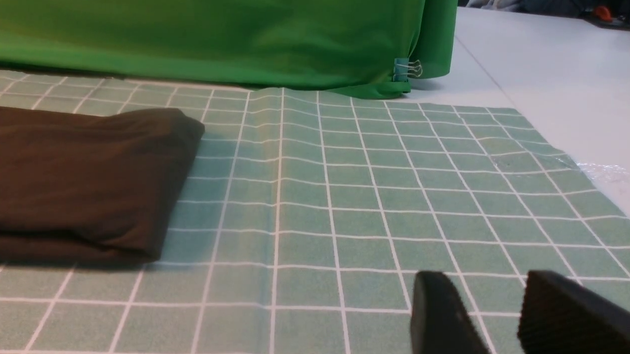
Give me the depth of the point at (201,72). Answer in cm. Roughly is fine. Approx. 64 cm.
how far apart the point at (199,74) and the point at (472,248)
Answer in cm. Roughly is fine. Approx. 44 cm.
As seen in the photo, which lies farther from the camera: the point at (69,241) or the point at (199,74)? The point at (199,74).
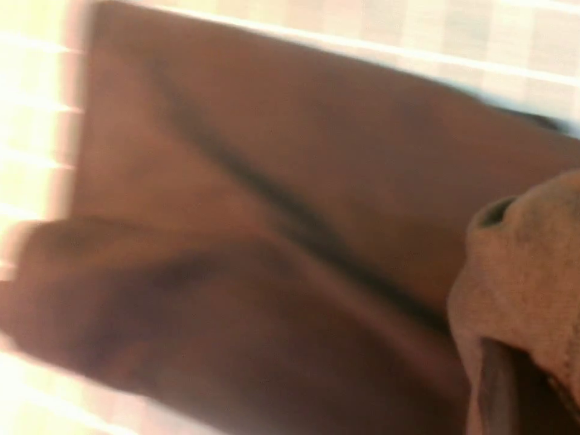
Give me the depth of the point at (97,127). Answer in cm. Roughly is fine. Approx. 39 cm.
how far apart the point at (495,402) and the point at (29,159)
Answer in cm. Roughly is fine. Approx. 40 cm.
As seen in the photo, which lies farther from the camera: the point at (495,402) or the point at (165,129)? The point at (165,129).
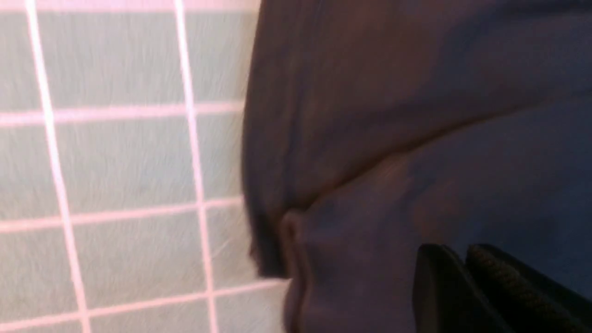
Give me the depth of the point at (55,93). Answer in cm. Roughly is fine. Approx. 14 cm.
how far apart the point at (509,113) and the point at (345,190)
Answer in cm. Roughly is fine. Approx. 9 cm.
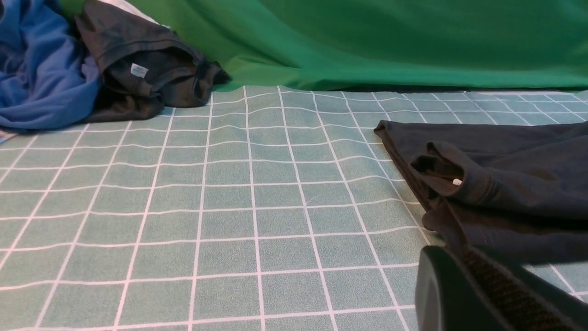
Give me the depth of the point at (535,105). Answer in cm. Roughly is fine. Approx. 61 cm.
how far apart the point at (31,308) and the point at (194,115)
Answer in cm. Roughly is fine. Approx. 30 cm.
